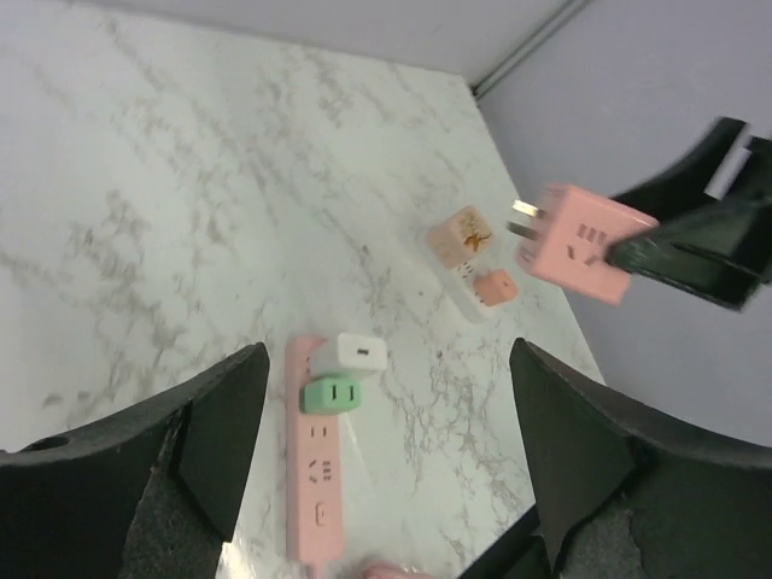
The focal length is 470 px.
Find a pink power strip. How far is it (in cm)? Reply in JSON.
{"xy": [315, 501], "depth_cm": 41.7}
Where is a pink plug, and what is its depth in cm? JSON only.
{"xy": [572, 229], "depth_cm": 27.9}
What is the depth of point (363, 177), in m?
0.646
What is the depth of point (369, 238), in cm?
61.2
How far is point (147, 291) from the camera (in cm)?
42.3
